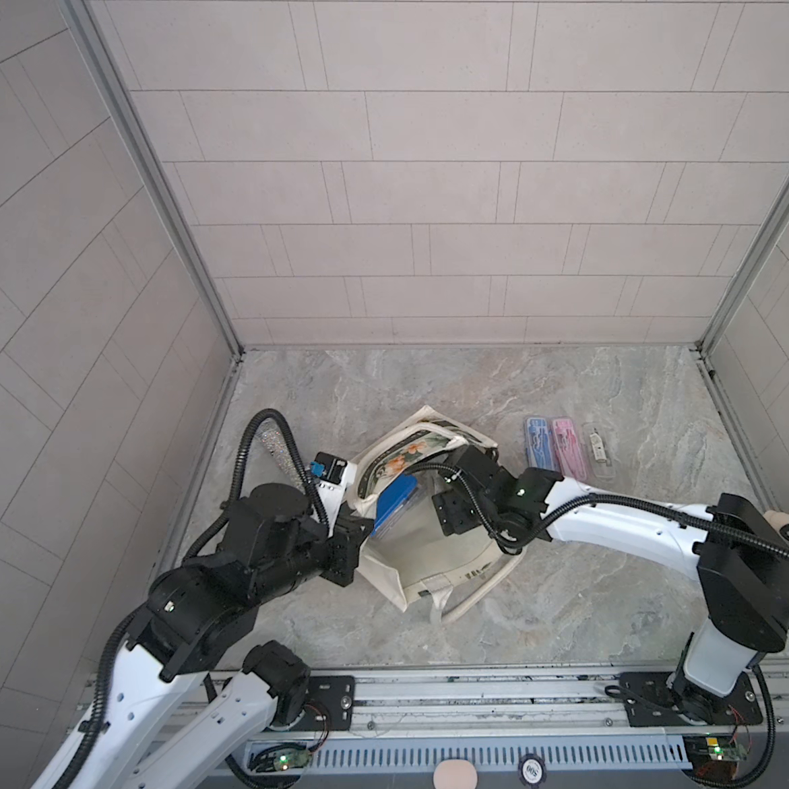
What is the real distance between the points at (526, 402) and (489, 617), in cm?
46.4
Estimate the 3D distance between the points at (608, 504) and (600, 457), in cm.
47.3
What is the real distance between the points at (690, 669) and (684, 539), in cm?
26.9
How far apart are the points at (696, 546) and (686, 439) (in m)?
0.64
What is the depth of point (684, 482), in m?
0.97
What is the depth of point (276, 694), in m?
0.61
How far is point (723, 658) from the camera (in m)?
0.57
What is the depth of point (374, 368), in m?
1.16
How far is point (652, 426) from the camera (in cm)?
106.5
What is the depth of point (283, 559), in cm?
49.3
